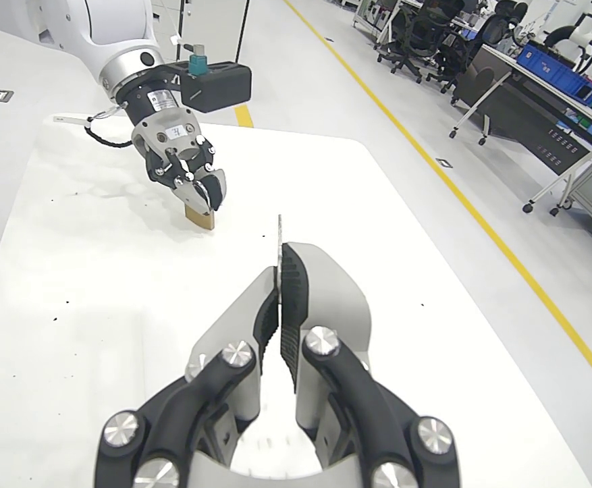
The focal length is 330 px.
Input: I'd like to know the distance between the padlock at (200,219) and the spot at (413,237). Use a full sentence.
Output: The padlock at (200,219) and the spot at (413,237) are 34.0 centimetres apart.
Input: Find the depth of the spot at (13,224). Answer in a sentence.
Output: The distance from the camera to the spot at (13,224) comes out to 34.4 centimetres.
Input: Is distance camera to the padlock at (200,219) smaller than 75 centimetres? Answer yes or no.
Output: Yes.
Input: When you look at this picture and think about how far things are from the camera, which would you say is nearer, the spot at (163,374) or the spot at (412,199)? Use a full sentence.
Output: Depth-wise, of the spot at (163,374) and the spot at (412,199), the nearer is the spot at (163,374).
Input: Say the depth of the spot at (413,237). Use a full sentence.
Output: From the lens, the spot at (413,237) is about 54.3 centimetres away.
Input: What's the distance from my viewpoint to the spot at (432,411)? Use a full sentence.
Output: From the lens, the spot at (432,411) is about 33.7 centimetres away.
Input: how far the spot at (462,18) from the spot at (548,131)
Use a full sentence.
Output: The real-world distance between the spot at (462,18) and the spot at (548,131) is approximately 291.5 centimetres.
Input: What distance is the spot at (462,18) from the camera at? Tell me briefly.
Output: The depth of the spot at (462,18) is 450.3 centimetres.
